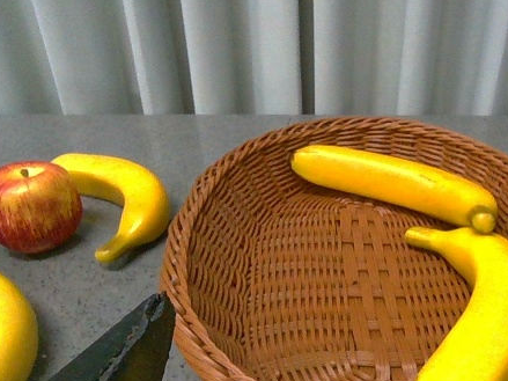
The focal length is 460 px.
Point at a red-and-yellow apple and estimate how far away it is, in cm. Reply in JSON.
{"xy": [28, 198], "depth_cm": 34.1}
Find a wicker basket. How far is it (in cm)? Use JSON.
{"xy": [311, 316], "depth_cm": 29.6}
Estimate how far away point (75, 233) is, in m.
0.401
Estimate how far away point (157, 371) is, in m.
0.094
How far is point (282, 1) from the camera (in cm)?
58.8
